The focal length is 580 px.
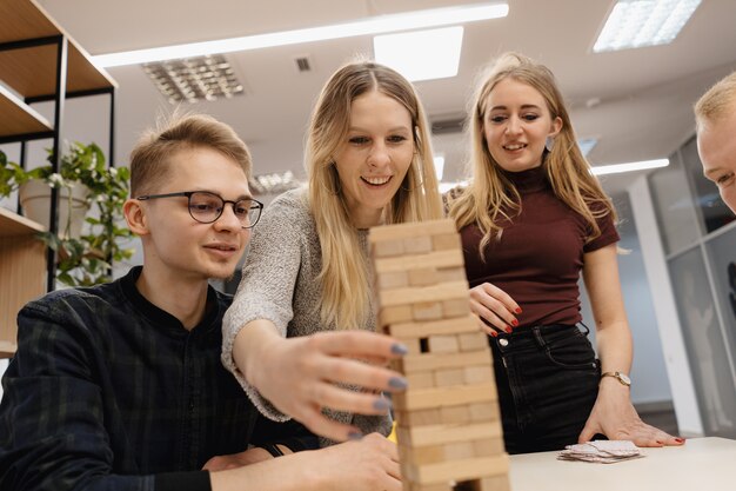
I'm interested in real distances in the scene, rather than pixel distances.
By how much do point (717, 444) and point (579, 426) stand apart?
34cm

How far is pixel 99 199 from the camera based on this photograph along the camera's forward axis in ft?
9.43

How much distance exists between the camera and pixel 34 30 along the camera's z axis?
2695 millimetres

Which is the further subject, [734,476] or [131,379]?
[131,379]

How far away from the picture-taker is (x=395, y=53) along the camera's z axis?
3945 millimetres

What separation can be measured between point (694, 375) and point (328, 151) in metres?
7.72

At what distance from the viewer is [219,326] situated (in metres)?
1.23

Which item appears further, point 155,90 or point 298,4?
point 155,90

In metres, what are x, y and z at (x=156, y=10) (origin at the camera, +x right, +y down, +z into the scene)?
(-1.35, -1.50, 3.72)

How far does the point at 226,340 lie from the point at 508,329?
2.51ft

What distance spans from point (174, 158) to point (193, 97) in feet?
12.5

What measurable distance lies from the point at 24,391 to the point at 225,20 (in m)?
3.42

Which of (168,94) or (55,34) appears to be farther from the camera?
(168,94)

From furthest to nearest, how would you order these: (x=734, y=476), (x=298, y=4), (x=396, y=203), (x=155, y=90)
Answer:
1. (x=155, y=90)
2. (x=298, y=4)
3. (x=396, y=203)
4. (x=734, y=476)

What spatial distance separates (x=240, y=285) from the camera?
3.33ft

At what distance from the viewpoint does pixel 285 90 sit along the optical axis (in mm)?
4789

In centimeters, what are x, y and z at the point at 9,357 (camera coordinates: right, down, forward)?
(-145, 45, 237)

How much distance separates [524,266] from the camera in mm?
1578

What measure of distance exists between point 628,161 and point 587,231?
6363mm

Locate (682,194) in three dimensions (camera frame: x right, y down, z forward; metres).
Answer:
(3.87, -0.62, 7.18)

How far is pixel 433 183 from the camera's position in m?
1.35

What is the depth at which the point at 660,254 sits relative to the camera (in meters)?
7.95

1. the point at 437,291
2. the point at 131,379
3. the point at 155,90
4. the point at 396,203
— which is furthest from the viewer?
the point at 155,90
